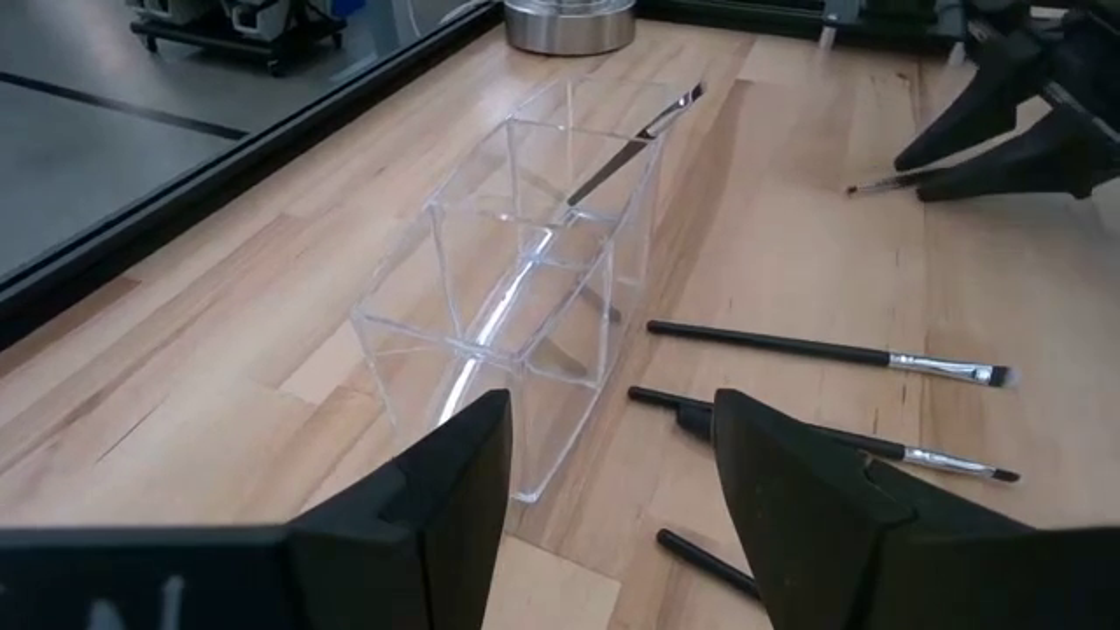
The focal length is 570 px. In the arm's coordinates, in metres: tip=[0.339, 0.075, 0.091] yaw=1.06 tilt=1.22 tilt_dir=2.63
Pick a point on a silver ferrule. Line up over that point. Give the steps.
Silver ferrule: pixel (973, 373)
Spot straight below the gripper: (597, 621)
Gap right in the image ≈ 0.161 m
Gap up in the image ≈ 0.094 m
Image right, in the arm's axes = (cos(yaw), sin(yaw)) = (cos(1.06), sin(1.06)) = (0.489, 0.872)
Image up, in the arm's axes = (-sin(yaw), cos(yaw)) = (-0.872, 0.489)
Move = gap right × image right + gap up × image up = 0.161 × (0.489, 0.872) + 0.094 × (-0.872, 0.489) = (-0.003, 0.186) m
Goal = tip + move = (0.339, 0.075) + (-0.003, 0.186) = (0.336, 0.261) m
Length of the move = √((-0.003)² + 0.186²) = 0.186 m
Lined up already (within 0.02 m)? 0.186 ≥ 0.02, so no
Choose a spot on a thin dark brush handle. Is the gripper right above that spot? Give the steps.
Thin dark brush handle: pixel (814, 349)
Spot straight below the gripper: (597, 621)
Gap right in the image ≈ 0.098 m
Gap up in the image ≈ 0.108 m
Image right, in the arm's axes = (cos(yaw), sin(yaw)) = (cos(1.06), sin(1.06)) = (0.489, 0.872)
Image up, in the arm's axes = (-sin(yaw), cos(yaw)) = (-0.872, 0.489)
Move = gap right × image right + gap up × image up = 0.098 × (0.489, 0.872) + 0.108 × (-0.872, 0.489) = (-0.046, 0.138) m
Goal = tip + move = (0.339, 0.075) + (-0.046, 0.138) = (0.293, 0.213) m
Length of the move = √((-0.046)² + 0.138²) = 0.145 m
Lined up (within 0.02 m)? 0.145 ≥ 0.02, so no
